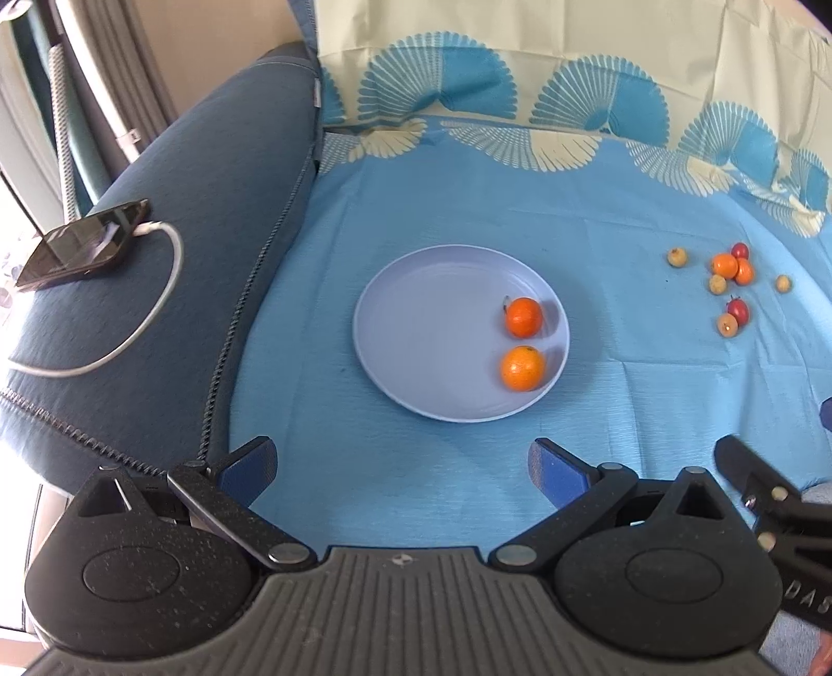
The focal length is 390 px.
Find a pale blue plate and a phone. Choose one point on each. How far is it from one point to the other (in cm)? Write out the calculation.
Pale blue plate: pixel (431, 339), depth: about 36.0 cm
Phone: pixel (93, 243), depth: about 23.0 cm
Gap across the image: about 28.9 cm
Depth gap = 36.0 - 23.0 = 13.0 cm
Straight-line distance = sqrt(gap across the image^2 + depth gap^2) = sqrt(28.9^2 + 13.0^2) = 31.7 cm
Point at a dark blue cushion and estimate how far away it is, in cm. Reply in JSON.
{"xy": [229, 174], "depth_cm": 34.5}
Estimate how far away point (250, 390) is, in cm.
31.7
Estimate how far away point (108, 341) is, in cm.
21.3
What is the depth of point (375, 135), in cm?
56.6
